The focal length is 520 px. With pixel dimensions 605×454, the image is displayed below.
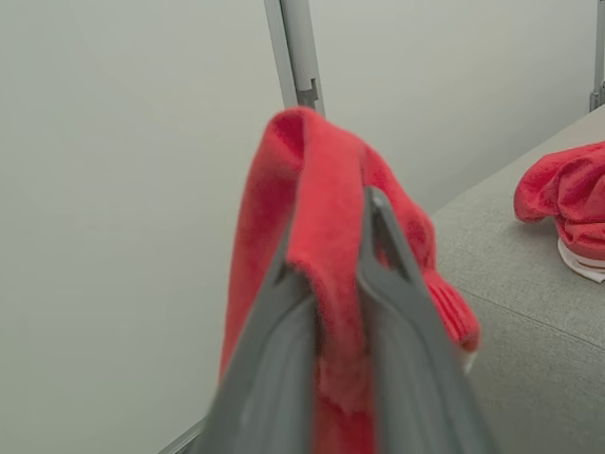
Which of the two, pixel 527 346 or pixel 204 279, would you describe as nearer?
pixel 527 346

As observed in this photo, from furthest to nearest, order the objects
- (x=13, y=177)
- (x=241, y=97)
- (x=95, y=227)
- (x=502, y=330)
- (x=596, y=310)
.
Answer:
(x=241, y=97), (x=95, y=227), (x=13, y=177), (x=502, y=330), (x=596, y=310)

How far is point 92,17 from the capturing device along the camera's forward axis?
0.569 metres

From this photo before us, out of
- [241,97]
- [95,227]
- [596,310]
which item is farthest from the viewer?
[241,97]

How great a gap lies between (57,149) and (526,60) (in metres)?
1.036

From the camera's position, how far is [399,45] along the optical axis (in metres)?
0.879

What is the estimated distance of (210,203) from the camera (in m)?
0.730

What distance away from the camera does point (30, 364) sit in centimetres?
63.7

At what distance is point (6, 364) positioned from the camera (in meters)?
0.619

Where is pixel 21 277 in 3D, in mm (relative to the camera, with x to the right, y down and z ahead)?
(-305, 53, 603)

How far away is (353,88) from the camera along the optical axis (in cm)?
84.0

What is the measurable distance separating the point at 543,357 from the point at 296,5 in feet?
1.852

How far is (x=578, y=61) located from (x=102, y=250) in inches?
51.67

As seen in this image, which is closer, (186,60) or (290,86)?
(186,60)

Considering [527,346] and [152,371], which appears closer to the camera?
[527,346]

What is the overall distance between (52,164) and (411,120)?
620mm

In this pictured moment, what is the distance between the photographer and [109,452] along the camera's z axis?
73.4cm

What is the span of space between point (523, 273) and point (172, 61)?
47.6 centimetres

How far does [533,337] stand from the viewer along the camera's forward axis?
18.37 inches

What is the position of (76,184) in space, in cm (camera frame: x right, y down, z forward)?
(-25.5, -5.0, 61.2)

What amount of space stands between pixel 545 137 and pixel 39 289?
1210 millimetres

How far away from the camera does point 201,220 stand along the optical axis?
2.390ft

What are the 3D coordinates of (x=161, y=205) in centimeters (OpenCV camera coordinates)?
(-17.9, -2.9, 68.6)
